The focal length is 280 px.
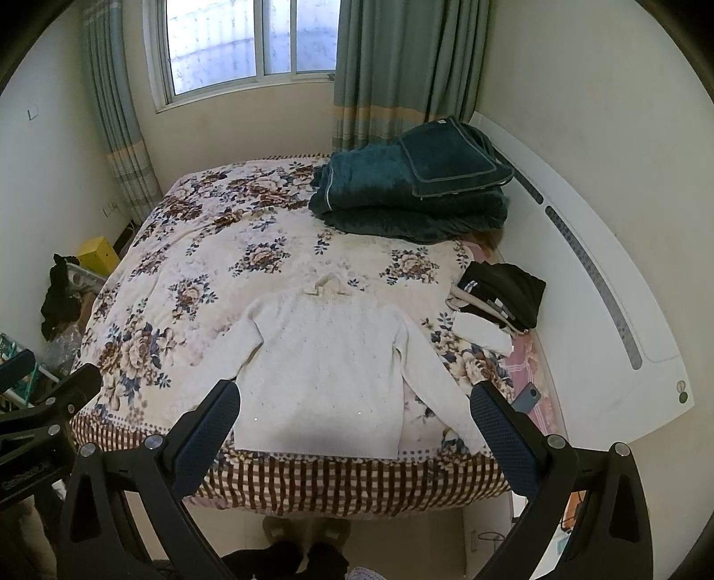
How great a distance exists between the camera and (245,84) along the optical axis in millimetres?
1278

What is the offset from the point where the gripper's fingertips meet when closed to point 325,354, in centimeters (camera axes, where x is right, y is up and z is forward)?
(-8.3, -10.2, 63.6)

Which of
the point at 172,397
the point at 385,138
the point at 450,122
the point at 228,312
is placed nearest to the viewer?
the point at 172,397

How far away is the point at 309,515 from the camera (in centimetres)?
57.7

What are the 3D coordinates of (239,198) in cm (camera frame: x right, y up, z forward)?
(-57.0, 52.9, 121.4)

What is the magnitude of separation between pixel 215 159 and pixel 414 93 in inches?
55.85

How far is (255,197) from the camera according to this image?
1214 mm

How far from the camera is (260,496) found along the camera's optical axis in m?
0.54

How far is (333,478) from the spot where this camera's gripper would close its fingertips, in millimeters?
583

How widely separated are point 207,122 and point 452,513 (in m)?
2.62

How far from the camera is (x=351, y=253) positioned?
40.58 inches

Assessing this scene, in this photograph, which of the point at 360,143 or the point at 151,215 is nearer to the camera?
the point at 151,215

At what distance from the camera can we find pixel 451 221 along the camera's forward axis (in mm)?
983

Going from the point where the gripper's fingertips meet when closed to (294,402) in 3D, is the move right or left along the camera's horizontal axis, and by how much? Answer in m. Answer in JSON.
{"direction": "left", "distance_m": 0.157}

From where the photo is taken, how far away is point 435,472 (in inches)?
22.94

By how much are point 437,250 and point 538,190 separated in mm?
521

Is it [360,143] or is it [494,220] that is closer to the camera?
[494,220]

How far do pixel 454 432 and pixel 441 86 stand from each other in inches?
68.61

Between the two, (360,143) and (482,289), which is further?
(360,143)

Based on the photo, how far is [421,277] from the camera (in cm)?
98.4

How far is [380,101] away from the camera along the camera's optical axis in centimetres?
134.3

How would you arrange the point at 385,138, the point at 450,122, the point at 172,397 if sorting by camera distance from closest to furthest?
the point at 172,397
the point at 450,122
the point at 385,138

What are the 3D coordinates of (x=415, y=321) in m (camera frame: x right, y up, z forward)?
(0.195, -0.052, 0.871)

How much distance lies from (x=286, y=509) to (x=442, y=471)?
0.40 m

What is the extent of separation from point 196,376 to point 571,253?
127.3cm

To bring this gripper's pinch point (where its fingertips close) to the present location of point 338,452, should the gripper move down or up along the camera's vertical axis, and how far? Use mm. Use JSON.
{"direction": "down", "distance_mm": 323}

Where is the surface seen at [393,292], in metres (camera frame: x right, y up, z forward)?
(0.132, 0.041, 0.935)
